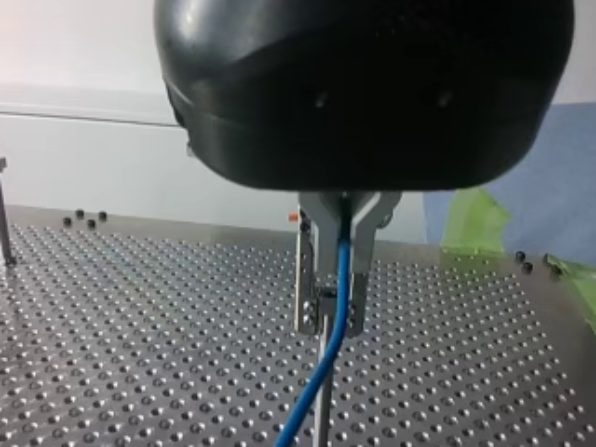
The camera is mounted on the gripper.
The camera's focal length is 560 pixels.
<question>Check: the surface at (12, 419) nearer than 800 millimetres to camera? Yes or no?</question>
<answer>yes</answer>
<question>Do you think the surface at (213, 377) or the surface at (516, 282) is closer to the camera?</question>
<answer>the surface at (213, 377)</answer>
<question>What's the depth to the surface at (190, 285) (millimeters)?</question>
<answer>537 millimetres</answer>
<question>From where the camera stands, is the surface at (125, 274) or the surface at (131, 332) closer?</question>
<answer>the surface at (131, 332)</answer>
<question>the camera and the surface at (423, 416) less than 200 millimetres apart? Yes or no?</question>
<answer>no</answer>
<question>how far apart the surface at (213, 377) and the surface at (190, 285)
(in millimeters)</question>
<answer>149 millimetres</answer>
